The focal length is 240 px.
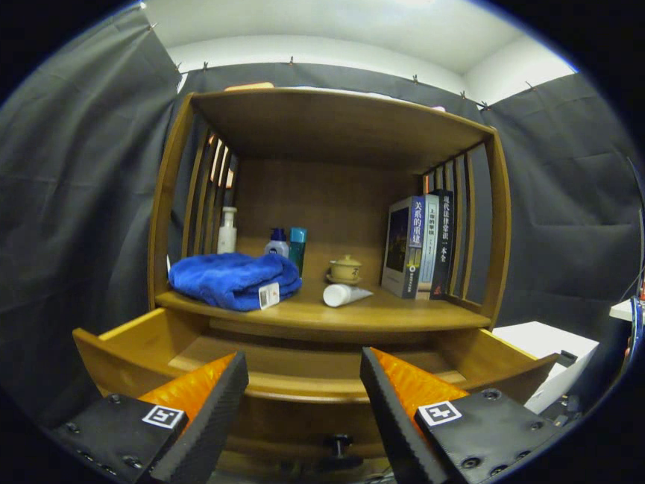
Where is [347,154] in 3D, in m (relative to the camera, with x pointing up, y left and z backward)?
(0.242, -0.063, -0.549)

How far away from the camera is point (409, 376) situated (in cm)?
10.0

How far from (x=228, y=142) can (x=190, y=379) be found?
546 mm

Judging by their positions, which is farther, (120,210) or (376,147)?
(120,210)

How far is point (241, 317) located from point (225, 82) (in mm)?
1451

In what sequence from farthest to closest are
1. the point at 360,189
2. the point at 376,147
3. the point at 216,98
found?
1. the point at 360,189
2. the point at 376,147
3. the point at 216,98

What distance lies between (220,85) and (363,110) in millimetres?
1228

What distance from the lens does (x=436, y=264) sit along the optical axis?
483 millimetres

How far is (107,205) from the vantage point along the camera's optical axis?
70.4cm

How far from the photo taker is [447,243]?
0.480 meters

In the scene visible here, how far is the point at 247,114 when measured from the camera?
0.360 m

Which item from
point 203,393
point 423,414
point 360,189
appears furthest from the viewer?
point 360,189

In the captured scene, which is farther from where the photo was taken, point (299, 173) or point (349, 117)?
point (299, 173)

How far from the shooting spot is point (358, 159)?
0.575 m

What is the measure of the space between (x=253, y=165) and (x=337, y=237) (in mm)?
331

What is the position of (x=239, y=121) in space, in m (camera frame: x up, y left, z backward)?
(0.262, 0.148, -0.384)

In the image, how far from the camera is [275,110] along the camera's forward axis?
0.352 metres

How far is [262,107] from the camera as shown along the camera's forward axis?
339 mm

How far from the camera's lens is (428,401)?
0.247 feet

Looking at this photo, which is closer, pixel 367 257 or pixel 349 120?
pixel 349 120

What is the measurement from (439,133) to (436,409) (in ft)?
1.516

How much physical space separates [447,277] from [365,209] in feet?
0.989

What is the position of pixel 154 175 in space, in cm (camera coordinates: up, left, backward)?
(41.6, 85.6, -100.6)
